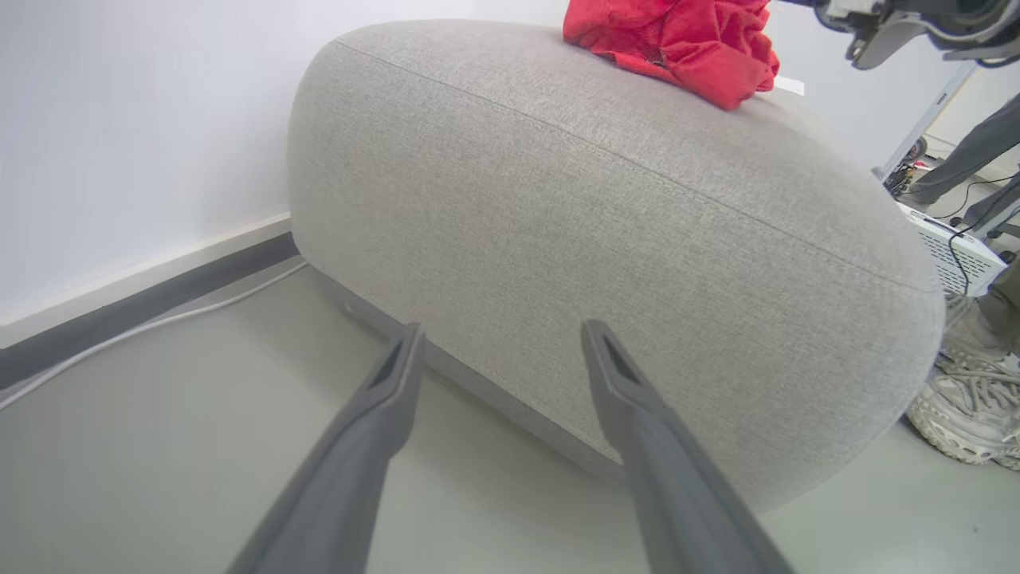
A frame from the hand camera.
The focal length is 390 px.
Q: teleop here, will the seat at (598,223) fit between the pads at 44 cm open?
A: Yes
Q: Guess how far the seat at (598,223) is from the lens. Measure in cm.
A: About 24.2 cm.
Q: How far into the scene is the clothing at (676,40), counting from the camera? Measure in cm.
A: The depth is 30.3 cm.
